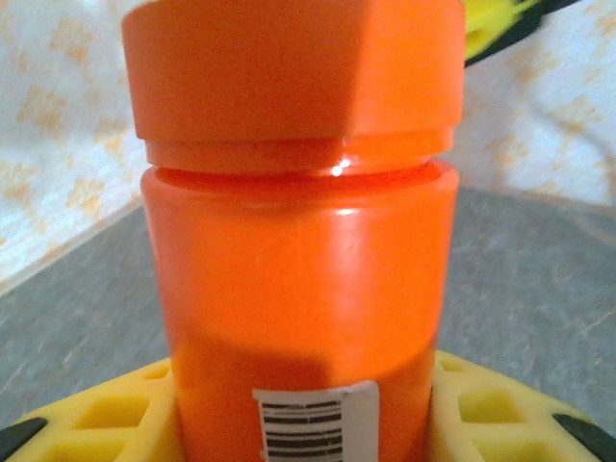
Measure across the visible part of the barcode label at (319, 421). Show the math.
Real span ≈ 1.7 cm
Edges: (261, 421), (378, 421)
Span in the image = 378 - 261 = 117 px
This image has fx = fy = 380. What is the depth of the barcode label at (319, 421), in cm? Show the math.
Depth = focal length * real span / span in the image = 380 * 1.7 / 117 = 5.5 cm
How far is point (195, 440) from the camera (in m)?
0.06
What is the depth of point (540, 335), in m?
0.35
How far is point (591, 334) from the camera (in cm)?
34.3
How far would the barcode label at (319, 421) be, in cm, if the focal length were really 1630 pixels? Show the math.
Depth = focal length * real span / span in the image = 1630 * 1.7 / 117 = 23.7 cm
